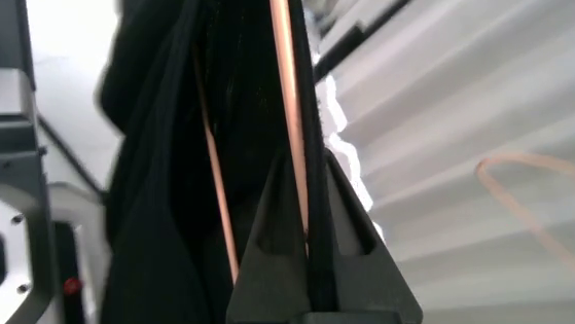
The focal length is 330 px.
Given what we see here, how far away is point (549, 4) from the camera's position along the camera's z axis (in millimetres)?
1044

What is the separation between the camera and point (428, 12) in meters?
1.363

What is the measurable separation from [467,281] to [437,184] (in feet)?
1.185

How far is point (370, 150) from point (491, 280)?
2.328 feet

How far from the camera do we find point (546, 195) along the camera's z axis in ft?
3.443

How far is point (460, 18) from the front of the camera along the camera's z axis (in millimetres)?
1253

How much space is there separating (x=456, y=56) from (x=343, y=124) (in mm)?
590

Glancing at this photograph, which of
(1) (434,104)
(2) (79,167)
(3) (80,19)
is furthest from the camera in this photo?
(1) (434,104)

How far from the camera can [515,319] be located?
1.091 metres

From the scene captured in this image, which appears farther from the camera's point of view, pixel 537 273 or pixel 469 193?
pixel 469 193

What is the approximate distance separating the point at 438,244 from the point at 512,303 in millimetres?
296

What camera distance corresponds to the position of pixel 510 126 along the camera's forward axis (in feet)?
3.722

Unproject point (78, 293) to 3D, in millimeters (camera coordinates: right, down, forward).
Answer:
(-425, 268, 658)

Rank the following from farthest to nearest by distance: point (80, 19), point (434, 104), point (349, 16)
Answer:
point (349, 16) > point (434, 104) > point (80, 19)

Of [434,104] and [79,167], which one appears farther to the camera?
[434,104]

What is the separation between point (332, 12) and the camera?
72.09 inches

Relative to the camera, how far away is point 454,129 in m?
1.286

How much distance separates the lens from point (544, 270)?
104.3 cm

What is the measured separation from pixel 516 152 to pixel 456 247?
398 millimetres

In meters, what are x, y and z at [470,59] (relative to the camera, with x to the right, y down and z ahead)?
(0.663, -0.373, 1.230)

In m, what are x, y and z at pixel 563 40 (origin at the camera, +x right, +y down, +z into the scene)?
(0.827, -0.365, 1.027)

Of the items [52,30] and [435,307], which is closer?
[52,30]

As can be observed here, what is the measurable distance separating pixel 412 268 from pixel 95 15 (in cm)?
158.4
